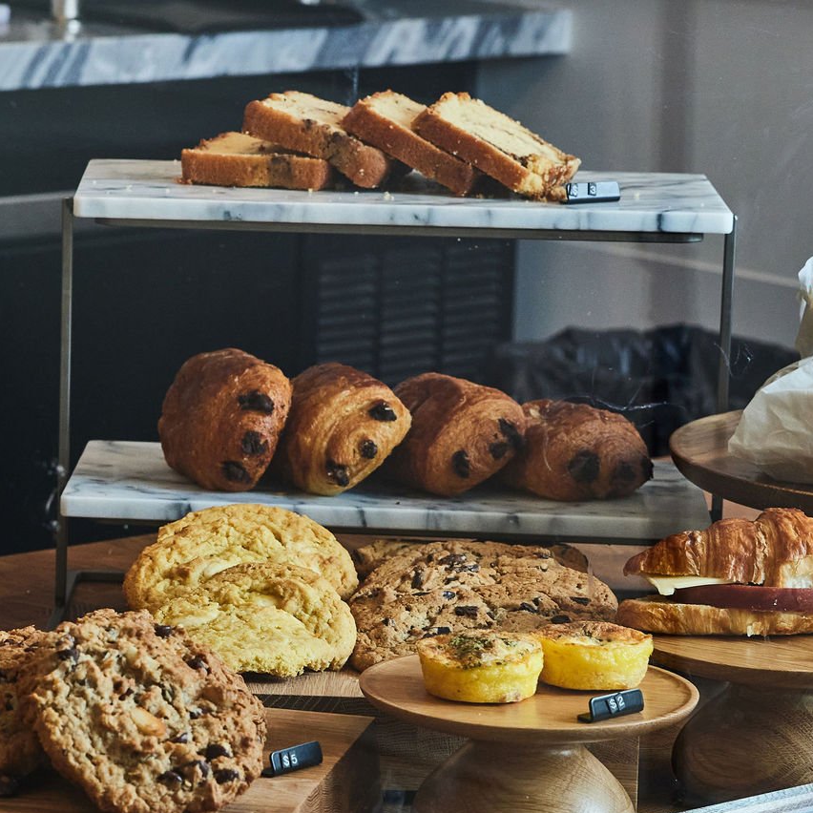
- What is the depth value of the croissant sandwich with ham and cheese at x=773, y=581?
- 1.85 m
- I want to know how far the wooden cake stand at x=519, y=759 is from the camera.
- 1.73 m
